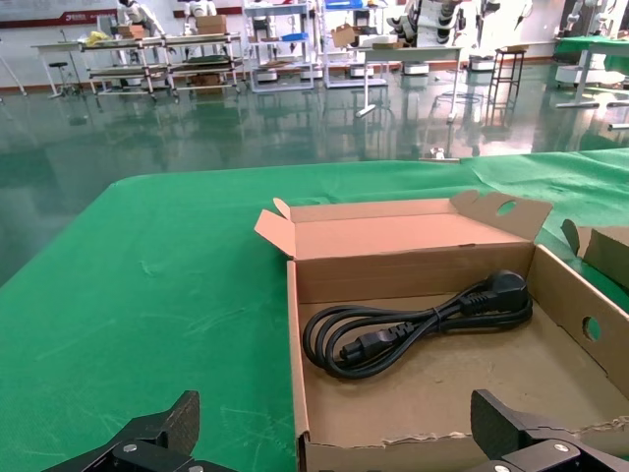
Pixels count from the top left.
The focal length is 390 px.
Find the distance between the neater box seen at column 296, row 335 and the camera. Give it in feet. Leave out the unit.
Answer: 0.9
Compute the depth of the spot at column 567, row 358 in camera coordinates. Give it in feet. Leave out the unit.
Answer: 1.0
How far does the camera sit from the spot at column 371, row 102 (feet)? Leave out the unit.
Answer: 13.4
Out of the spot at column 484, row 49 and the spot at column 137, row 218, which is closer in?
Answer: spot at column 137, row 218
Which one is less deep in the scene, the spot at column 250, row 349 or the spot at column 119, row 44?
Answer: spot at column 250, row 349
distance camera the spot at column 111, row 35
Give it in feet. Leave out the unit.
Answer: 14.7
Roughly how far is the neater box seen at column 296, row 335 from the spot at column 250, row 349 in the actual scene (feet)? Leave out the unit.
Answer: 0.3
